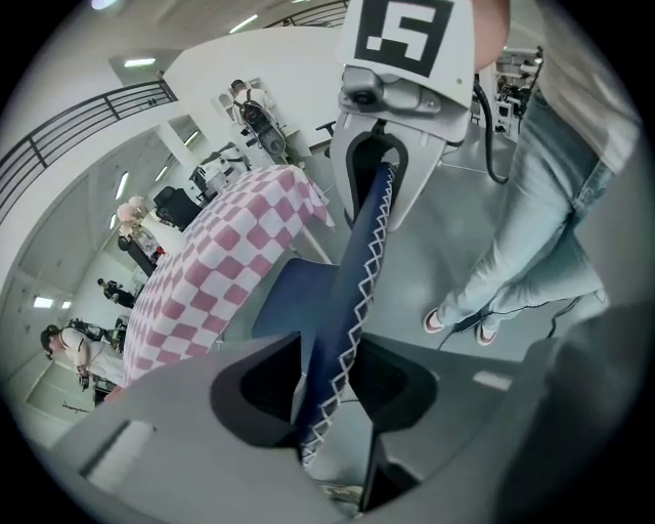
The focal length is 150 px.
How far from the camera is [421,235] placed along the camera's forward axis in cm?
96.5

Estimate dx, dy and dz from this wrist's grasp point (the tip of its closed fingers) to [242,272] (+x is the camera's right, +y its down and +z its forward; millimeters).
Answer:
(-287, -12, 373)

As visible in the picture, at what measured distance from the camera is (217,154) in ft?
6.68

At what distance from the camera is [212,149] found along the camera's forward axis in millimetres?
2492

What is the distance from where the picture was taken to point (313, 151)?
2629mm

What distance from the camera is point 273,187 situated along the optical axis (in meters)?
0.46

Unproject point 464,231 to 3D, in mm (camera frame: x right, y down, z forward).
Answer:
(980, -202, 844)

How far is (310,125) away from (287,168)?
2686 millimetres

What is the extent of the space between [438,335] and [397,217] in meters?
0.84

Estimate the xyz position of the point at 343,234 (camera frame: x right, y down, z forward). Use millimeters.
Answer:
(160, -216, 1269)

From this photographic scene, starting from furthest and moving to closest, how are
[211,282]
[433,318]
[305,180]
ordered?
[433,318]
[305,180]
[211,282]

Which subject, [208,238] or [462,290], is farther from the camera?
[462,290]

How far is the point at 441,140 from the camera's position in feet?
0.26

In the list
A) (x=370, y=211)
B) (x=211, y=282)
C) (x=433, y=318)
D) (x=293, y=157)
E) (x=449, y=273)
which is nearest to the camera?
(x=370, y=211)

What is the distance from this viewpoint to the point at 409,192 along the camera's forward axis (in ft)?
0.36

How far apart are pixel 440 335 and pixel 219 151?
3.94 m

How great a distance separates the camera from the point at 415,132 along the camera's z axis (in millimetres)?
88

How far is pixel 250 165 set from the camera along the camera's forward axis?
102.74 inches

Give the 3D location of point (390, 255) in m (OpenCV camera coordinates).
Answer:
(0.447, -0.035, 0.985)

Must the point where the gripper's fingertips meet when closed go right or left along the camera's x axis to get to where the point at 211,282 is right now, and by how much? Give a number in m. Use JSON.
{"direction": "left", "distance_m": 0.358}

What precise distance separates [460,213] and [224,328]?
1605 mm

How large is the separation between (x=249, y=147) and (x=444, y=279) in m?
3.33

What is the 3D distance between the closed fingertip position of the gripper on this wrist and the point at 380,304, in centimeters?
83.1

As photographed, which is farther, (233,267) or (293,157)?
(293,157)

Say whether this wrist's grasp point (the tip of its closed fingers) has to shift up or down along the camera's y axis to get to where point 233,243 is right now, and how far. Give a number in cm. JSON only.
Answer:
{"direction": "up", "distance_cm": 10.7}

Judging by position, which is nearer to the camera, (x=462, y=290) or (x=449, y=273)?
(x=462, y=290)

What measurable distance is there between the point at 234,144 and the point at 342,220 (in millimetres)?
2994
